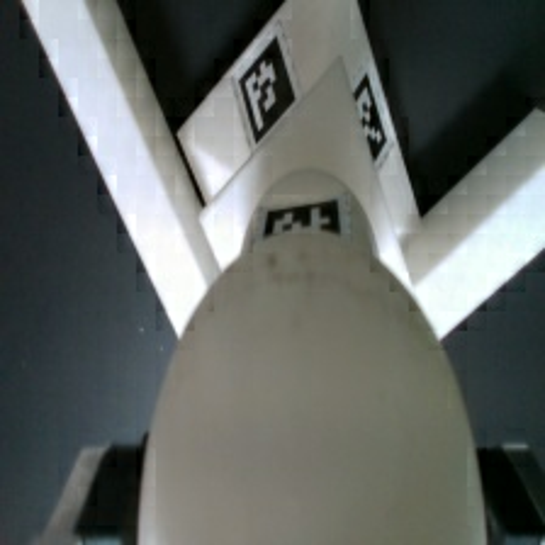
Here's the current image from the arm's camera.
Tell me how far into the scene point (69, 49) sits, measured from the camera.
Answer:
15.2 centimetres
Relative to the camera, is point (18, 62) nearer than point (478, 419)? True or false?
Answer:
true
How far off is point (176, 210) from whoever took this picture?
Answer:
16.8 centimetres
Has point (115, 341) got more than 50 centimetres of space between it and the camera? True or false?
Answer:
false
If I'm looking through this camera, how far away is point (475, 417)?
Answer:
22.5 centimetres
